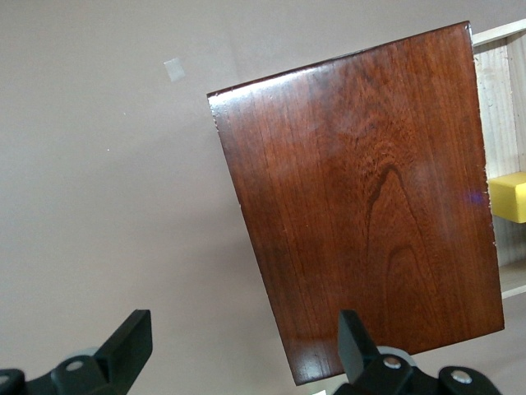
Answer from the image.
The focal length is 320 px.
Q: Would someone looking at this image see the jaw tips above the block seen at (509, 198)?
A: no
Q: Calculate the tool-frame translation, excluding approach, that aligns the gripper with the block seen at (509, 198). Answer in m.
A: right by 0.314 meters and up by 0.045 meters
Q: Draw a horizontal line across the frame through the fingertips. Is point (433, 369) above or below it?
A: below
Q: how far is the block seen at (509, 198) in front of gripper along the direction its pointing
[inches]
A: 9.2 inches
